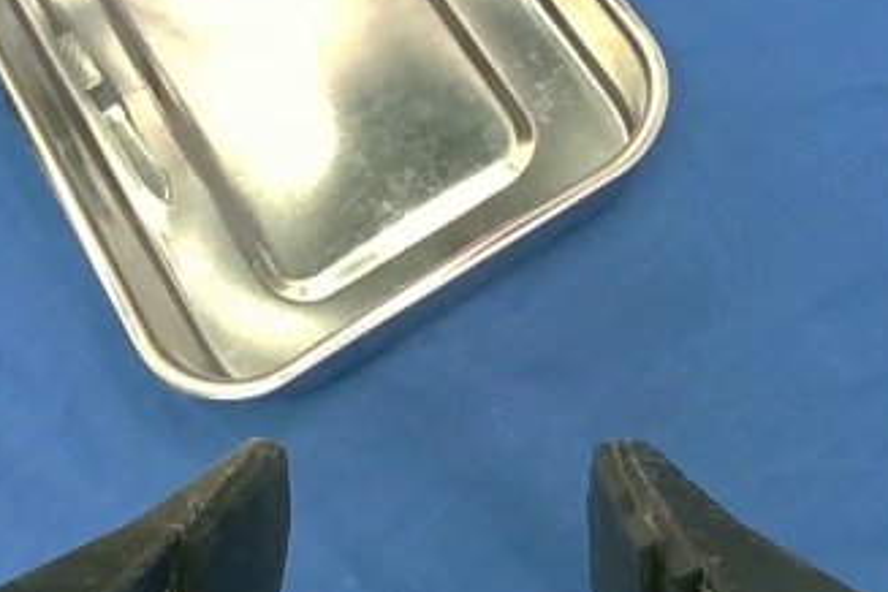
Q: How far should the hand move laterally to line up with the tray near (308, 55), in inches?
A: left: 1.9
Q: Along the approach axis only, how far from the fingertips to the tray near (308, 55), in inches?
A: 8.1
